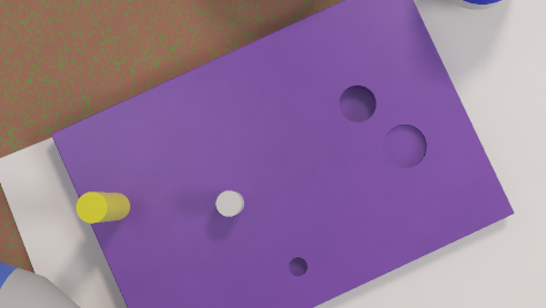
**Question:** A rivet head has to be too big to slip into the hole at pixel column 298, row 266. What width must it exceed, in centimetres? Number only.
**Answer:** 1

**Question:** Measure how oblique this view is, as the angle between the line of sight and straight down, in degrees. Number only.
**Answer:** 3

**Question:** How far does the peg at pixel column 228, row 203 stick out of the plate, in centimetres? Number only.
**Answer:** 2

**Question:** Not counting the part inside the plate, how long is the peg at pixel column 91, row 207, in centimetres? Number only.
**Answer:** 6

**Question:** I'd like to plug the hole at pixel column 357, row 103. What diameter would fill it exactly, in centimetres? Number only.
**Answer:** 2

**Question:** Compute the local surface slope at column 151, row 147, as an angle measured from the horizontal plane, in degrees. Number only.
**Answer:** 0

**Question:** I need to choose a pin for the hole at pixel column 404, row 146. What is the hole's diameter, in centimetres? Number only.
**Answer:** 2

